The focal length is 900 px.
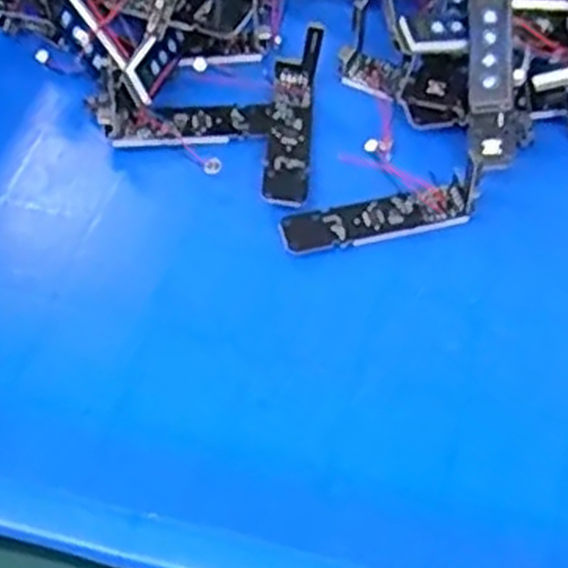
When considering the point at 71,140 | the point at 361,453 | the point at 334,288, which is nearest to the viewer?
the point at 361,453

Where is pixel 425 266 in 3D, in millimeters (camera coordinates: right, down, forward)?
(57, -7, 361)

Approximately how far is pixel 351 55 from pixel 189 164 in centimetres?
9.3

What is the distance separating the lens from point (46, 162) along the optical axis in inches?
15.82

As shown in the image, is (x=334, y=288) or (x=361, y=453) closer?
(x=361, y=453)

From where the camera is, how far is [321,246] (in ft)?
1.202

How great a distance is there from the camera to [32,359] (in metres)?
0.339

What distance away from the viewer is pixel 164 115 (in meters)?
0.403

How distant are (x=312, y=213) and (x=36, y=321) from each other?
117 millimetres

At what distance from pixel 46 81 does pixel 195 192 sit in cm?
10.5

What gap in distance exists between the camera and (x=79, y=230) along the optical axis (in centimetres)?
38.1

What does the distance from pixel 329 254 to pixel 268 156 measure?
0.180 feet

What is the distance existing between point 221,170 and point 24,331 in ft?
0.343

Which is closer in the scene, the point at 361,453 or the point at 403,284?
the point at 361,453

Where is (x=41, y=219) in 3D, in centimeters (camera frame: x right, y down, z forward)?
(-10.0, -2.6, 38.4)

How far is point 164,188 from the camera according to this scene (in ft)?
1.275

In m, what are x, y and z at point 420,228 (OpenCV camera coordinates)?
(0.056, -0.022, 0.369)

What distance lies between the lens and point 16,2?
1.435 ft

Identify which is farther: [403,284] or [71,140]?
[71,140]

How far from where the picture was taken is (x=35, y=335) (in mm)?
347

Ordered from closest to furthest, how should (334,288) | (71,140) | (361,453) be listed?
(361,453) < (334,288) < (71,140)

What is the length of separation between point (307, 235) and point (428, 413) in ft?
0.296

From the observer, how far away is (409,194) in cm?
37.8
